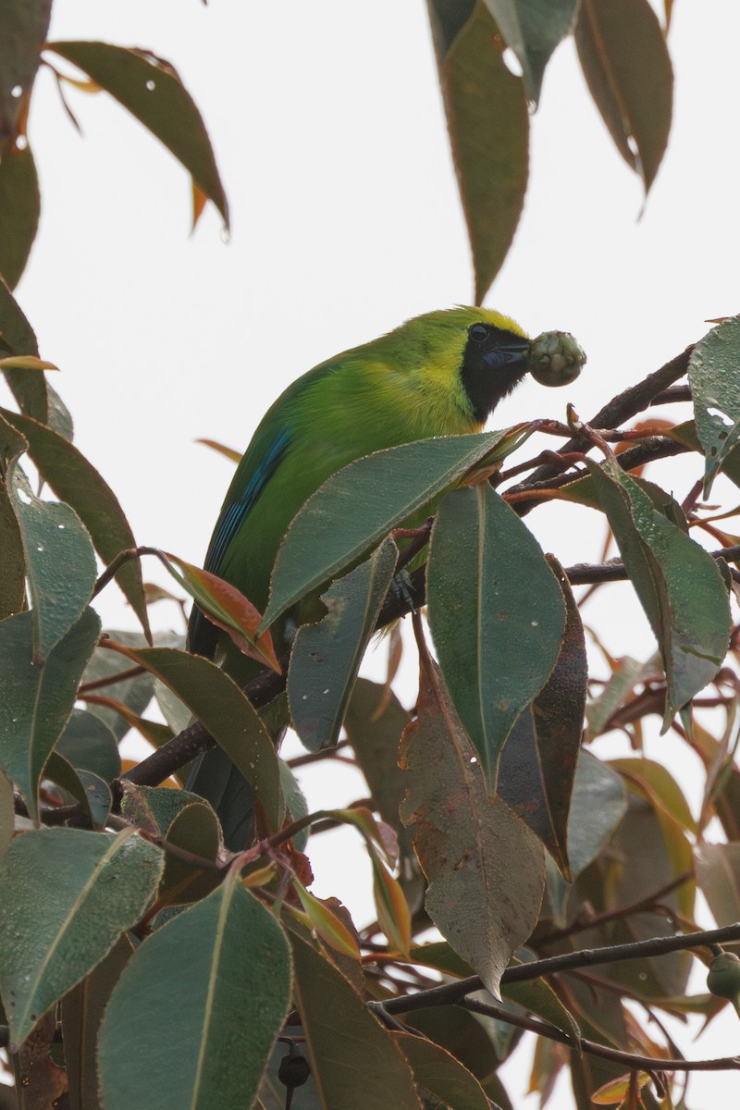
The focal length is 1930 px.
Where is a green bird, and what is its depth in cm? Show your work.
Pixel: (334, 437)
Endpoints: (192, 787), (467, 307)
Size in pixels = sqrt((467 - 192)^2 + (787 - 307)^2) = 553 px
Real size: about 15.5 cm
Distance from the camera = focal length * real size / size in pixels = 1930 * 15.5 / 553 = 54.1 cm
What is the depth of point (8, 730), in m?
0.322
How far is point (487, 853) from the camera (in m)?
0.349
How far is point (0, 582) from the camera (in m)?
0.355
